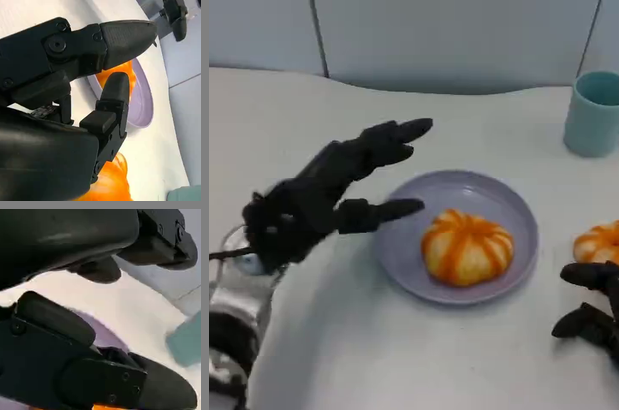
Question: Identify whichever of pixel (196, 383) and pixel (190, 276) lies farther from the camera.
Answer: pixel (190, 276)

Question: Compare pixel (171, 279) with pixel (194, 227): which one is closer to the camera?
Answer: pixel (194, 227)

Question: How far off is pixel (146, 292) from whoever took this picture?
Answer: roughly 48.7 cm

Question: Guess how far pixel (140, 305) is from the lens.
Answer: roughly 45.0 cm

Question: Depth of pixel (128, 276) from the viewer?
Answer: roughly 48.2 cm

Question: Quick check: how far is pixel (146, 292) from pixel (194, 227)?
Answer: roughly 13.5 cm

